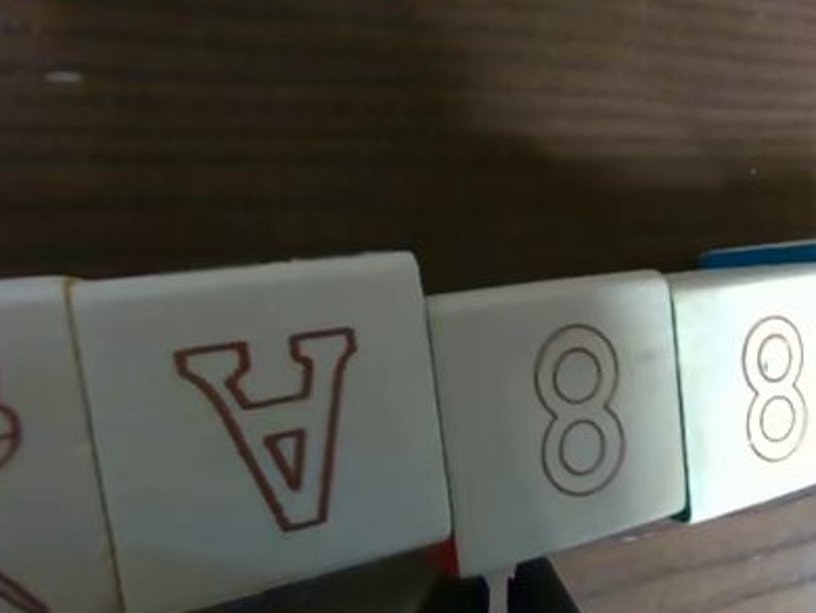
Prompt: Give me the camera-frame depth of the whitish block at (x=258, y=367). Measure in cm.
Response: Roughly 6 cm.

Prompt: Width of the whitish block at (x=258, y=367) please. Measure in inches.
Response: Roughly 1 in.

